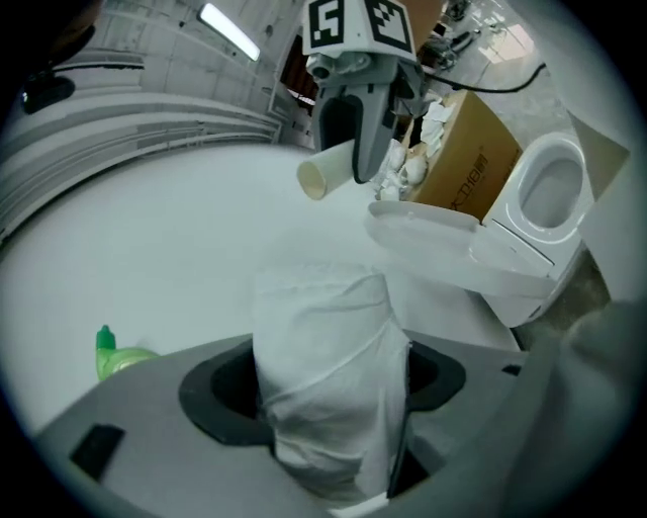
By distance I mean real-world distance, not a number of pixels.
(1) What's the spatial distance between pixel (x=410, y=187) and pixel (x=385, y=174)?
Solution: 372 millimeters
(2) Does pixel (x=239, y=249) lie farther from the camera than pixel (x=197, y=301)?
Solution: Yes
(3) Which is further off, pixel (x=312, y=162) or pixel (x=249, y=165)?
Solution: Pixel (x=249, y=165)
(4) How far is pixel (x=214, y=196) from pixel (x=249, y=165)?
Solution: 565 millimeters
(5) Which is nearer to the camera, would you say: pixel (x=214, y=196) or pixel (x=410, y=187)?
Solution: Pixel (x=214, y=196)
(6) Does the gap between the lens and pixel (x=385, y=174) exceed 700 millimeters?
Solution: Yes
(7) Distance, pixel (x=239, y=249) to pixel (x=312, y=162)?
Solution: 286 millimeters
